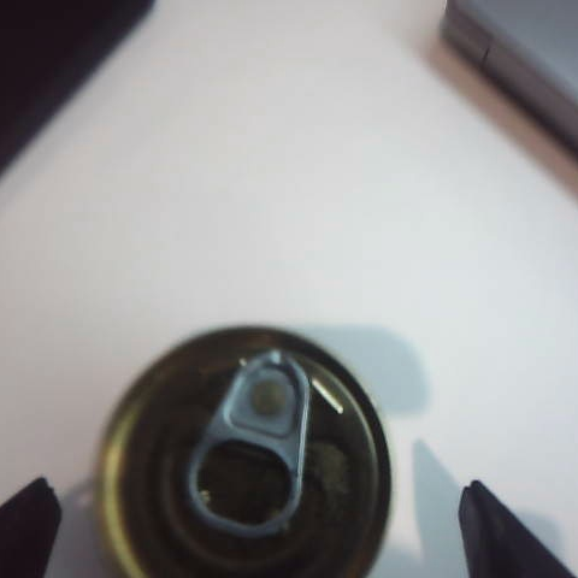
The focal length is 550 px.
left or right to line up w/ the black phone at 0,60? left
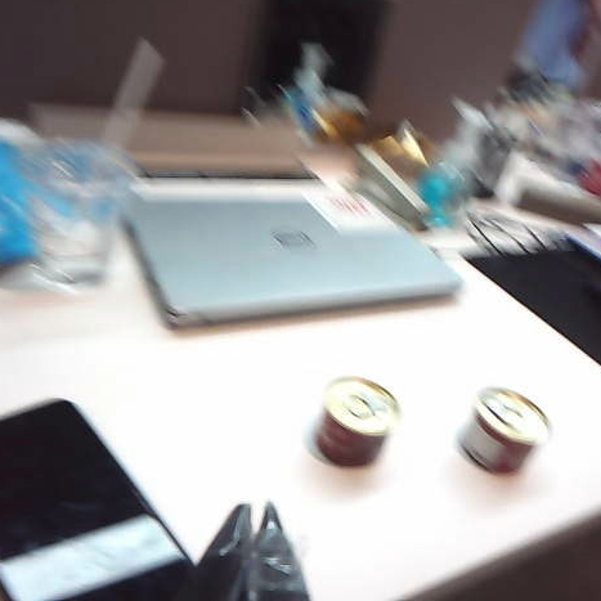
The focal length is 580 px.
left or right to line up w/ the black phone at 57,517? left
